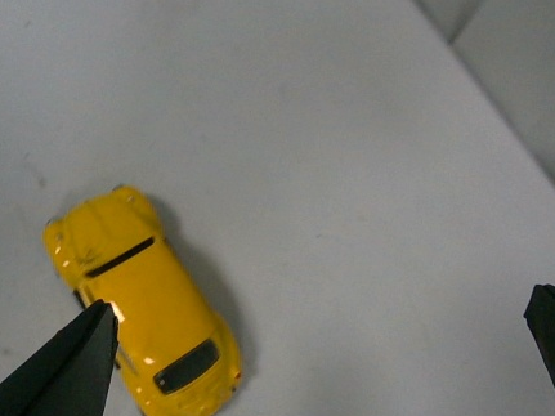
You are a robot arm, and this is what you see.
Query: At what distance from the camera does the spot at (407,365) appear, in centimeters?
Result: Maybe 26.7 cm.
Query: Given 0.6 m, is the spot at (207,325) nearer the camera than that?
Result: yes
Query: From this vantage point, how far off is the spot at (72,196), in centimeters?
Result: Looks like 26.2 cm.
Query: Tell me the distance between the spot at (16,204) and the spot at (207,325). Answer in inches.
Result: I get 4.6 in.
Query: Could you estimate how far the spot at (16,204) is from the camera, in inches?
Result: Looks like 10.0 in.
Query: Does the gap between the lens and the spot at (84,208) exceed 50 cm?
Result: no
